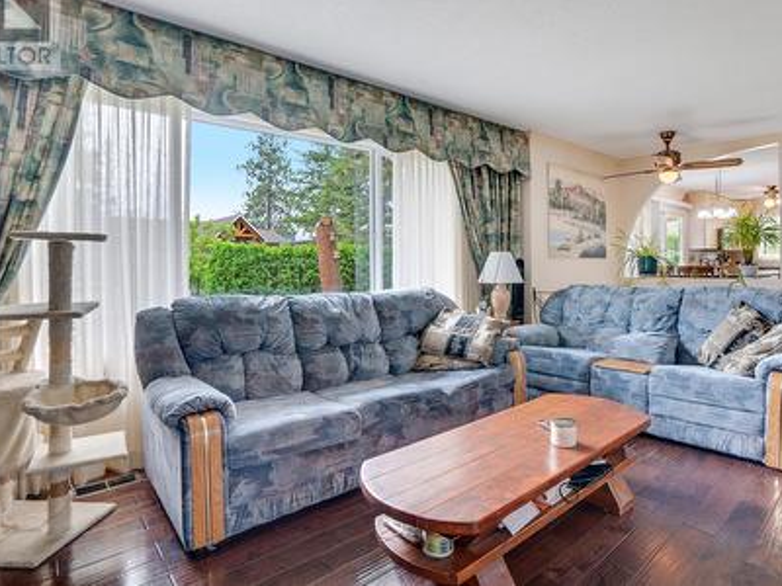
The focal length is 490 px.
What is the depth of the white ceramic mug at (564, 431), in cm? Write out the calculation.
Opposite edges: (547, 429), (578, 429)
Physical size ≈ 12.0 cm
Size in the image = 578 - 547 = 31 px
Distance = focal length × physical size / size in the image = 490 × 12.0 / 31 = 189.7 cm
